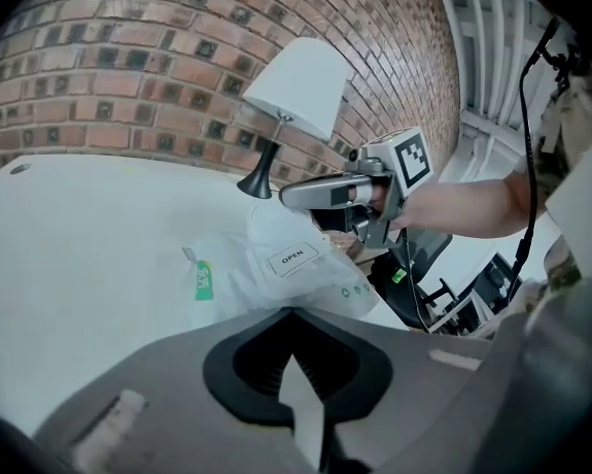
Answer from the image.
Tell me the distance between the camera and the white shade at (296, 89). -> 0.204 meters
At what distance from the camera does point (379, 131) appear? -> 0.616 meters
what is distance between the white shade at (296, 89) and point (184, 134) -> 0.283 meters
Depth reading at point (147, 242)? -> 0.138 meters
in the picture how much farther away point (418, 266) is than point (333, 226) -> 0.846 meters
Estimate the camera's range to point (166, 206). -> 0.195 meters
